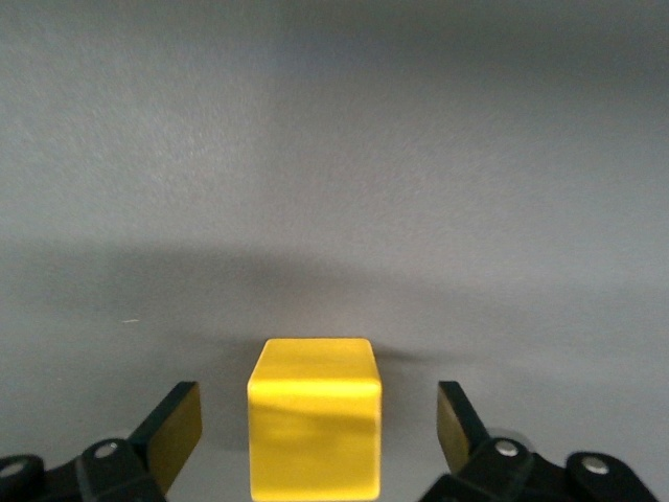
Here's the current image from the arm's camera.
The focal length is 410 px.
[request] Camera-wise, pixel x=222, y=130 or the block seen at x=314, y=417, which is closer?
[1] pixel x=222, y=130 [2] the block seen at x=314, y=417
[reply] [2]
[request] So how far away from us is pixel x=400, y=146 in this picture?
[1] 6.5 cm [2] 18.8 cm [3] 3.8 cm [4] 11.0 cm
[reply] [2]
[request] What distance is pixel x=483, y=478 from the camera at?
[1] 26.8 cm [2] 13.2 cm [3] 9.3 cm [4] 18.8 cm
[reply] [3]
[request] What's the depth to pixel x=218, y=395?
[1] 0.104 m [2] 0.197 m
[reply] [2]
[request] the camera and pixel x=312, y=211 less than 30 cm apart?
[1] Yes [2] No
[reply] [1]
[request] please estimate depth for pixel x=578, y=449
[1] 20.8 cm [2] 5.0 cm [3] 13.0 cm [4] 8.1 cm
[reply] [1]
